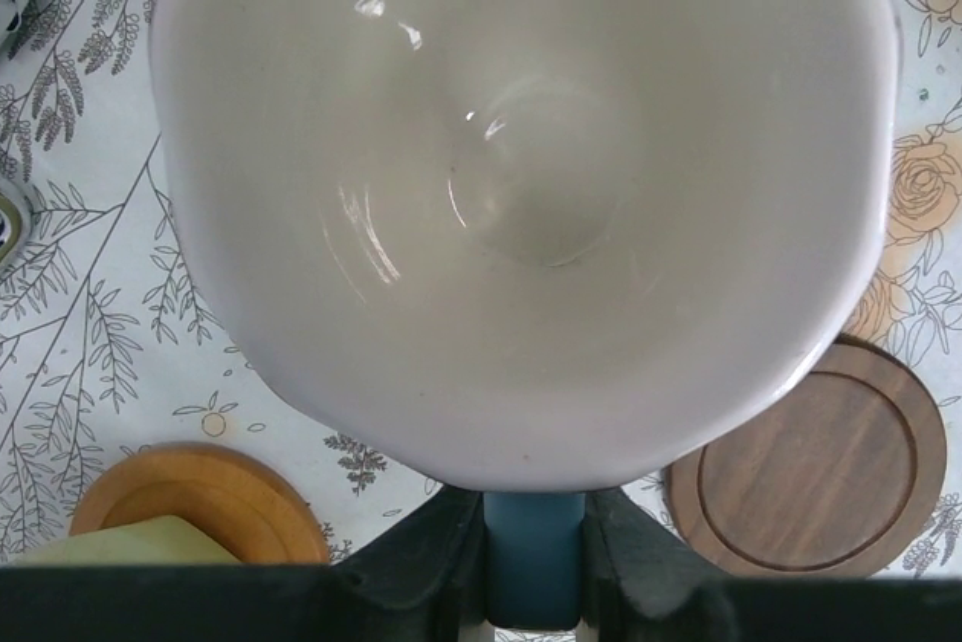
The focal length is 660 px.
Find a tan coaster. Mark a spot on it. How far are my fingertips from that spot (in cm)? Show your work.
Where the fingertips would meet: pixel (535, 457), depth ~ 14.9 cm
Tan coaster: pixel (206, 485), depth ~ 21.7 cm
Ahead = object depth - fingertip depth = 21.7 - 14.9 = 6.8 cm
Right of the fingertips ~ -11.0 cm
Down from the fingertips ~ 1.8 cm
Straight-line distance = sqrt(ahead**2 + right**2 + down**2) = sqrt(6.8**2 + (-11.0)**2 + 1.8**2) = 13.1 cm
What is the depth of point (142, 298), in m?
0.207
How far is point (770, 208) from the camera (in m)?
0.079
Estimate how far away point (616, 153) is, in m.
0.091
